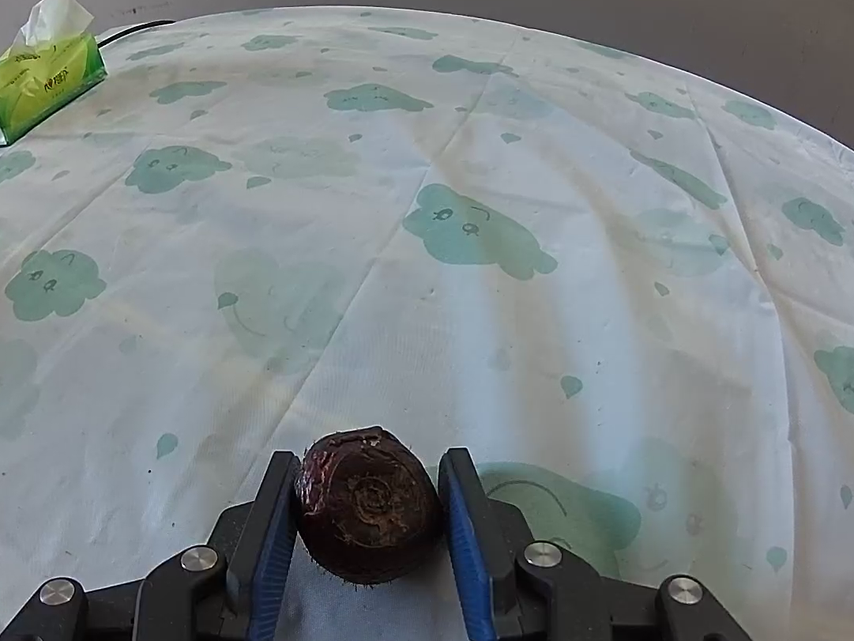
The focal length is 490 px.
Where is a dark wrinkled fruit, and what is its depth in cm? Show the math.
Pixel: (368, 509)
Edge pixels: (299, 532), (430, 479)
Apparent size = sqrt((430 - 299)^2 + (532 - 479)^2) = 141 px
Physical size ≈ 3.1 cm
Distance = focal length * physical size / apparent size = 490 * 3.1 / 141 = 10.8 cm
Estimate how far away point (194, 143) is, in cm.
25.4
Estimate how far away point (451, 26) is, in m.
0.403
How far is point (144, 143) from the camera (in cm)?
26.2
